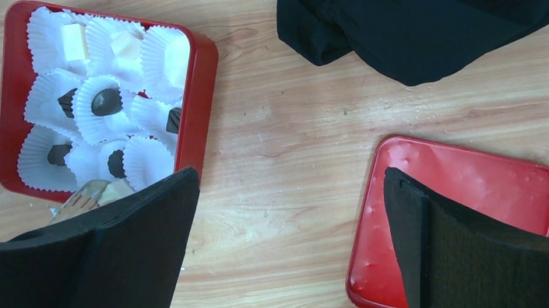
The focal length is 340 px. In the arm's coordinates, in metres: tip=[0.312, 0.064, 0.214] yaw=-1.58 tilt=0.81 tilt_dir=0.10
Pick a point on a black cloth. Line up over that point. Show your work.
Black cloth: at (420, 7)
Going straight down, the gripper lands at: (320, 139)
Gap right in the image: about 0.079 m
Gap up in the image: about 0.107 m
Image right, in the arm's axes = (cos(yaw), sin(yaw)) = (cos(-1.58), sin(-1.58)) = (-0.009, -1.000)
Image up, in the arm's axes = (-sin(yaw), cos(yaw)) = (1.000, -0.009)
Move = gap right * image right + gap up * image up = 0.079 * (-0.009, -1.000) + 0.107 * (1.000, -0.009) = (0.106, -0.080) m
Goal = tip + move = (0.312, 0.064) + (0.106, -0.080) = (0.418, -0.016) m
Distance to move = sqrt(0.106^2 + (-0.080)^2) = 0.133 m
Lined up already (within 0.02 m)? 0.133 >= 0.02, so no
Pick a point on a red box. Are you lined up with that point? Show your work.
Red box: at (19, 75)
Going straight down, the gripper lands at: (320, 139)
Gap right in the image: about -0.294 m
Gap up in the image: about 0.062 m
Image right, in the arm's axes = (cos(yaw), sin(yaw)) = (cos(-1.58), sin(-1.58)) = (-0.009, -1.000)
Image up, in the arm's axes = (-sin(yaw), cos(yaw)) = (1.000, -0.009)
Move = gap right * image right + gap up * image up = -0.294 * (-0.009, -1.000) + 0.062 * (1.000, -0.009) = (0.065, 0.293) m
Goal = tip + move = (0.312, 0.064) + (0.065, 0.293) = (0.377, 0.357) m
Distance to move = sqrt(0.065^2 + 0.293^2) = 0.300 m
Lined up (within 0.02 m)? 0.300 >= 0.02, so no
